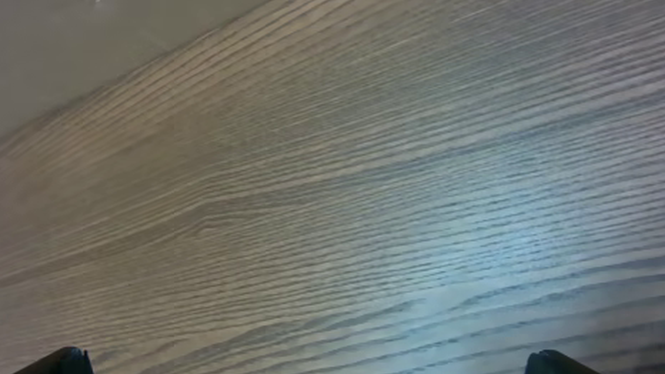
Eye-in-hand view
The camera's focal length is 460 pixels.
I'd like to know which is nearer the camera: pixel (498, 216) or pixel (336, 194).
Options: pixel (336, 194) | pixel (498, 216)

pixel (498, 216)

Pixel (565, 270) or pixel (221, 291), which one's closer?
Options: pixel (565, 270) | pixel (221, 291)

pixel (565, 270)

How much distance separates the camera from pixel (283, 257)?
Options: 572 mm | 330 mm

330 mm

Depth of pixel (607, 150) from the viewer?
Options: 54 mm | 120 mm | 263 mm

263 mm

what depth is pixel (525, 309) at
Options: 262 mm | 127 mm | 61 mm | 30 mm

262 mm

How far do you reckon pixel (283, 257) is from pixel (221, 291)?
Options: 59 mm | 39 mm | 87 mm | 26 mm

59 mm

